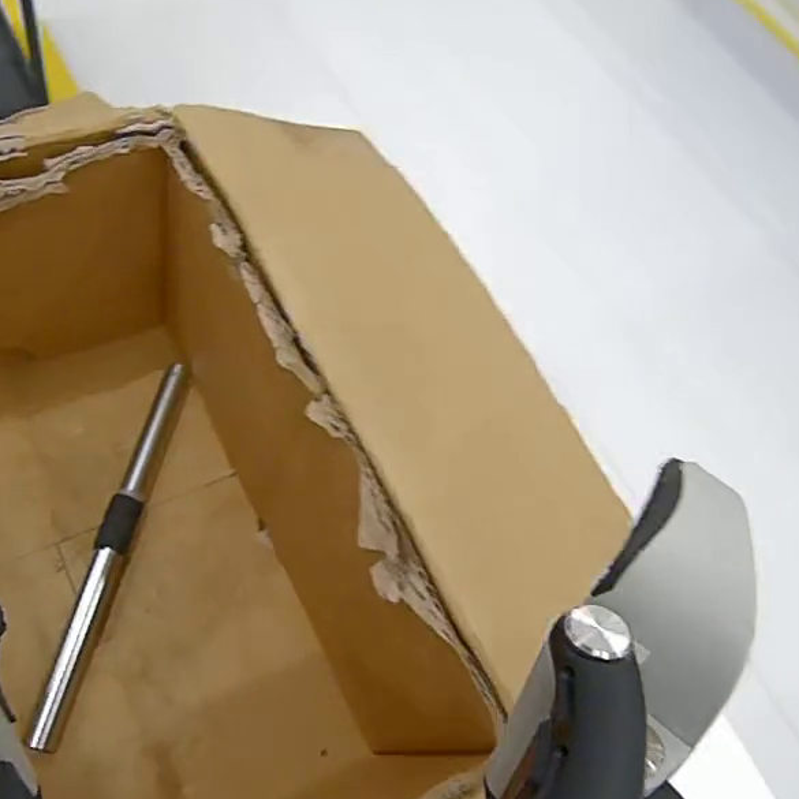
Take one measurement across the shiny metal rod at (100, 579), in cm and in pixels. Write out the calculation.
True span ≈ 21.9 cm
Opposite edges: (41, 752), (175, 363)
Apparent span = √((175 − 41)² + (752 − 363)²) = 411 px
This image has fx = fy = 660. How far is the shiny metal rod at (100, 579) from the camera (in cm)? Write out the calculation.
Distance from the camera = focal length × true span ÷ apparent span = 660 × 21.9 ÷ 411 = 35.2 cm
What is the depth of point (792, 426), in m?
1.427
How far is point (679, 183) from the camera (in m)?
1.695
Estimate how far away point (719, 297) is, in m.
1.546
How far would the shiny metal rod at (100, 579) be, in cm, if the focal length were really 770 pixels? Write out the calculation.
Distance from the camera = focal length × true span ÷ apparent span = 770 × 21.9 ÷ 411 = 41.0 cm
